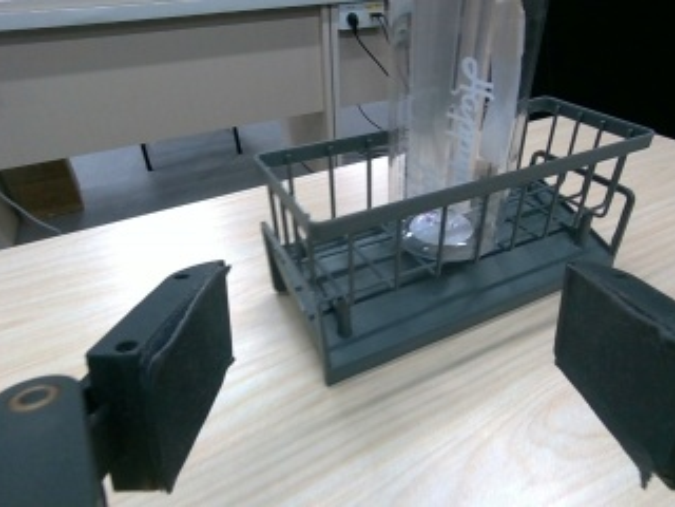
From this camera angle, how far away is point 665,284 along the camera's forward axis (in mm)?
325

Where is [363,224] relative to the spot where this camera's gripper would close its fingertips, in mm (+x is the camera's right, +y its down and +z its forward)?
(-3, -19, 97)

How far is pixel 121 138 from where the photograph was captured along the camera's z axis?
4.819 feet

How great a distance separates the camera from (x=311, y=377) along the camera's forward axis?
0.267 metres

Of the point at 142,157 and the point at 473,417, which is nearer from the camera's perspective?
the point at 473,417

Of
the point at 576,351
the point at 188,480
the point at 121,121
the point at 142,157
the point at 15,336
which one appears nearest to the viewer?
the point at 576,351

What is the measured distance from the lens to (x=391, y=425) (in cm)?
23.8

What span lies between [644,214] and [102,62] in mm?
1424

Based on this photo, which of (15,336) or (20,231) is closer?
(15,336)

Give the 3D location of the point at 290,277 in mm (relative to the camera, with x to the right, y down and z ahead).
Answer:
(-30, 15, 290)

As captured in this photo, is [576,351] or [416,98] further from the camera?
[416,98]

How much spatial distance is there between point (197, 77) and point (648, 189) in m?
1.358

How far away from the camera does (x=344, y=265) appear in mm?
303

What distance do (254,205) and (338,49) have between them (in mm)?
1317

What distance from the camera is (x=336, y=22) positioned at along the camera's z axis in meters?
1.516

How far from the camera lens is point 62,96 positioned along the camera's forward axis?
1.334 metres

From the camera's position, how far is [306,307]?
27.6cm

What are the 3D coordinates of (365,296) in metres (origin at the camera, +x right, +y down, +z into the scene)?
(0.018, 0.027, 0.286)

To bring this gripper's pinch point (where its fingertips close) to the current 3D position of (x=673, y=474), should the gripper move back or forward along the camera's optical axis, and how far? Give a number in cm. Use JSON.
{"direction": "back", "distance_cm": 4.4}

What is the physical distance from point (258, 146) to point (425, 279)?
2026mm

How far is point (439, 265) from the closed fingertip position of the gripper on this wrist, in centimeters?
17.0

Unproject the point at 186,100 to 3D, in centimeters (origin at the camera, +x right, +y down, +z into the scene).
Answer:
(-48.4, -49.3, 148.4)

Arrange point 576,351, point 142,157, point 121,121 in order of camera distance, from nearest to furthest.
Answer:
point 576,351 < point 121,121 < point 142,157

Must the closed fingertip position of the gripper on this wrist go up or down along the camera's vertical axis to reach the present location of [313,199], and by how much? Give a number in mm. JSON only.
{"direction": "up", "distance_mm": 60}

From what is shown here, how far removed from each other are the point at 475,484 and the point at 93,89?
1506mm

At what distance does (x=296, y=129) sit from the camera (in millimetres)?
1810

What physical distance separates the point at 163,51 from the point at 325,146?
51.72 inches
